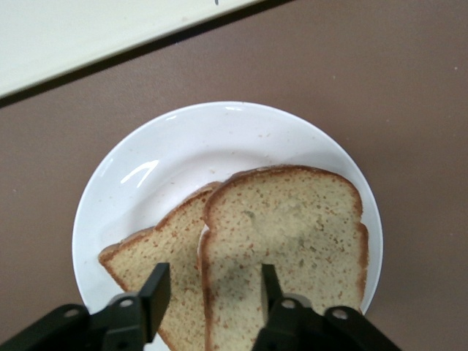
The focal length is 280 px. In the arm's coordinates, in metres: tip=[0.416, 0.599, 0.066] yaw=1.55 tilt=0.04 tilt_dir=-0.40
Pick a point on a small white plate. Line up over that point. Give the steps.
Small white plate: at (183, 153)
Going straight down, the gripper lands at: (219, 265)
Gap right in the image ≈ -0.025 m
Gap up in the image ≈ 0.069 m
Image right, in the arm's axes = (cos(yaw), sin(yaw)) = (cos(1.55), sin(1.55)) = (0.021, 1.000)
Image up, in the arm's axes = (-sin(yaw), cos(yaw)) = (-1.000, 0.021)
Move = gap right · image right + gap up · image up = -0.025 · (0.021, 1.000) + 0.069 · (-1.000, 0.021) = (-0.070, -0.024) m
Target = tip + move = (0.416, 0.599) + (-0.070, -0.024) = (0.346, 0.575) m
Length of the move = √((-0.070)² + (-0.024)²) = 0.074 m
Lined up to begin with (within 0.02 m)? 0.074 ≥ 0.02, so no
